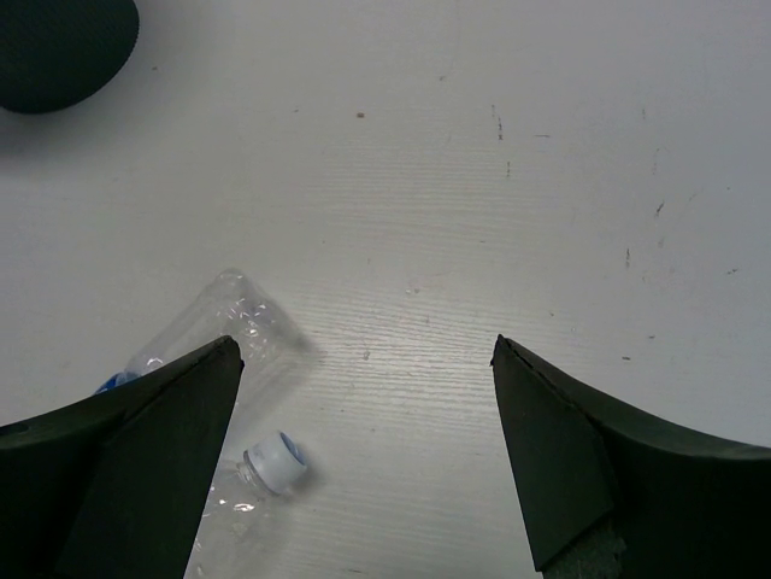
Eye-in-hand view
the labelled bottle at (204, 320) left/right of gripper	left
approach-axis distance from fingertips to the labelled bottle at (204, 320)	12.1 centimeters
